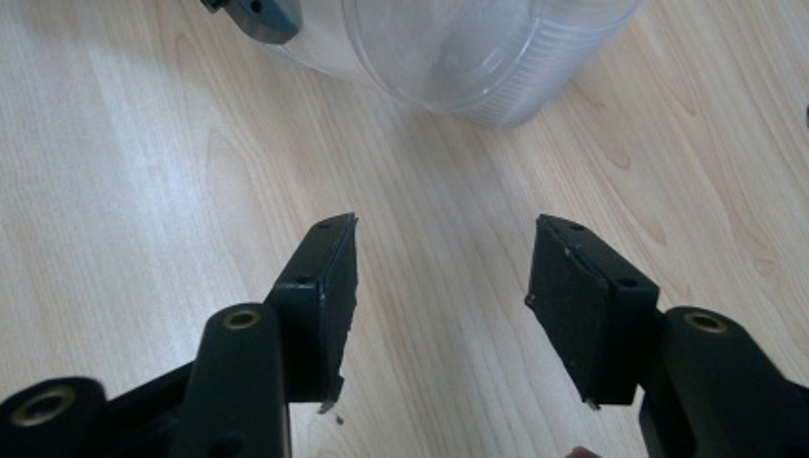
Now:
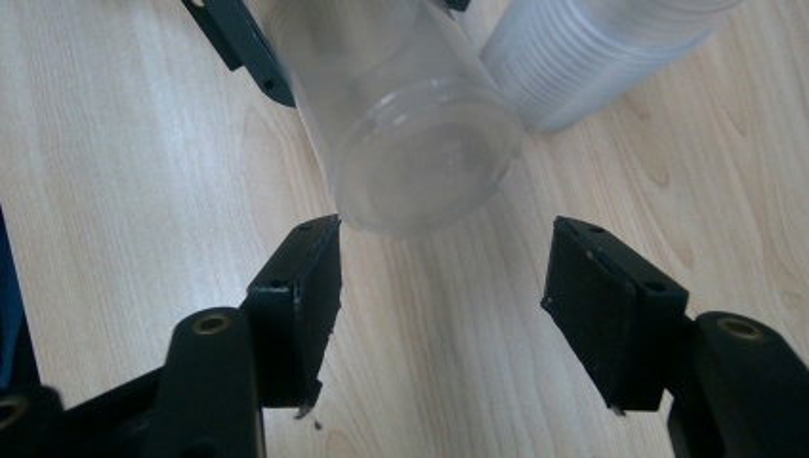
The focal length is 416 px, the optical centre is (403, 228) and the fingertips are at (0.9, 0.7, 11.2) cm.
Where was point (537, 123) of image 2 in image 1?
[497, 118]
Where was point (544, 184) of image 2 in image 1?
[511, 177]
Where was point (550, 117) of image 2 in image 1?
[509, 110]
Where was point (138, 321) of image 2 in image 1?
[108, 355]
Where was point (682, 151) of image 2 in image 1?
[638, 134]
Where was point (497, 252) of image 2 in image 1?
[471, 247]
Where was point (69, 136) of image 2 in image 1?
[28, 172]
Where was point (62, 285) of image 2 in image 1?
[24, 325]
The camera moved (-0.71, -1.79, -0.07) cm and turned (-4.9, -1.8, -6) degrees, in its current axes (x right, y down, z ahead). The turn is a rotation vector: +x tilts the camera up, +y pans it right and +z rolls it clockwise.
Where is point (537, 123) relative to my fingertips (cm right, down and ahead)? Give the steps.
In image 1: (497, 118)
Lens distortion: small
Without the rotation = (497, 118) rotated by (4.9, 1.8, 6) degrees = (527, 90)
Parallax in y = 90 - 123 = -33 px
Pixels from centre = 90 - 228 = -138 px
Depth = (focal length * move down - pixels from centre * move ahead) / parallax = (416 * (-1.79) - (-138) * (-0.07)) / (-33) = (-744.64 - 9.66) / (-33) = -754.3 / (-33) = 22.9 cm
Right of the camera = (x - centre x) * depth / focal length = (537 - 403) * 22.9 / 416 = 7.4 cm
Down from the camera = (y - centre y) * depth / focal length = (123 - 228) * 22.9 / 416 = -5.8 cm
From the fingertips = (right, down, depth) - fingertips = (7.4, -5.8, 22.9) - (0.9, 0.7, 11.2) = (6.5, -6.5, 11.7) cm
Between the fingers? no
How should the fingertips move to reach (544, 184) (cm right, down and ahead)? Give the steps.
In image 1: (511, 177)
Lens distortion: small
Without the rotation = (511, 177) rotated by (4.9, 1.8, 6) degrees = (533, 152)
Parallax in y = 152 - 184 = -32 px
Pixels from centre = 152 - 228 = -76 px
Depth = (focal length * move down - pixels from centre * move ahead) / parallax = (416 * (-1.79) - (-76) * (-0.07)) / (-32) = (-744.64 - 5.32) / (-32) = -749.96 / (-32) = 23.4 cm
Right of the camera = (x - centre x) * depth / focal length = (544 - 403) * 23.4 / 416 = 7.9 cm
Down from the camera = (y - centre y) * depth / focal length = (184 - 228) * 23.4 / 416 = -2.5 cm
From the fingertips = (right, down, depth) - fingertips = (7.9, -2.5, 23.4) - (0.9, 0.7, 11.2) = (7.0, -3.2, 12.2) cm
Between the fingers? no
